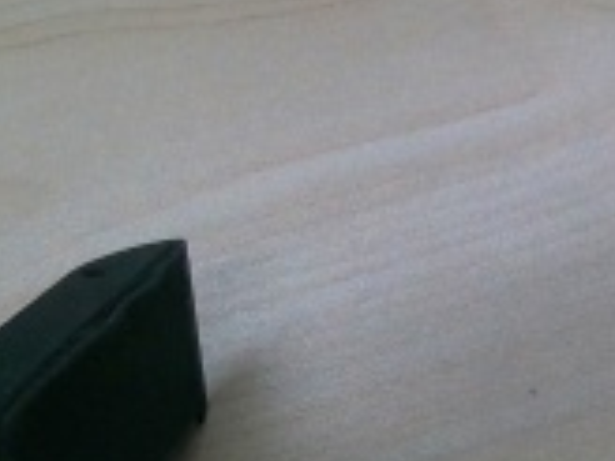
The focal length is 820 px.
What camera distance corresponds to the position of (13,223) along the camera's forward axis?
5.04 inches

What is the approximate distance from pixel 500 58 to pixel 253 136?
0.04 meters

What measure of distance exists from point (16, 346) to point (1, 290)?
0.05 m

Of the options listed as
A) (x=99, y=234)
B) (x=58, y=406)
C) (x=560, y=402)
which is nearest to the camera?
(x=58, y=406)

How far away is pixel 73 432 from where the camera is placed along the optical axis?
0.07 m

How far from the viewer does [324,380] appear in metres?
0.11

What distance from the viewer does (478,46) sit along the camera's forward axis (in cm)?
12.8

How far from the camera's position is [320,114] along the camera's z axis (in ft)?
0.42

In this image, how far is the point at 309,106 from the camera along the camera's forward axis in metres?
0.13

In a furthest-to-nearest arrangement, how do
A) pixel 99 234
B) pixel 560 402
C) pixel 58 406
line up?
pixel 99 234, pixel 560 402, pixel 58 406

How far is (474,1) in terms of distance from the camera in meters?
0.13

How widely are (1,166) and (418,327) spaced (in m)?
0.07

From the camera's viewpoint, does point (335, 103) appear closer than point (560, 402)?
No

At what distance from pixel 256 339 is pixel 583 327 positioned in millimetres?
44

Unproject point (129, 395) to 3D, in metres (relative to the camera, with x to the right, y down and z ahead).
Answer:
(-0.016, 0.015, 0.081)

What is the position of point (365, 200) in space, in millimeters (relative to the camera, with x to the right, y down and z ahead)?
(9, -4, 119)

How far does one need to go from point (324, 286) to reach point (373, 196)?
0.050ft

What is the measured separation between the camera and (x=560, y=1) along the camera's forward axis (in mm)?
129

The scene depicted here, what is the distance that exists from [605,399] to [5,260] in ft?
0.28

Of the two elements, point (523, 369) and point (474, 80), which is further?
point (474, 80)

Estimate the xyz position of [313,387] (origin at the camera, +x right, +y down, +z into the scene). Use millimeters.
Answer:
(1, 20, 108)

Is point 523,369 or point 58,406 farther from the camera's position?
point 523,369

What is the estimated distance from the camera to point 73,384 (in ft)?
0.24
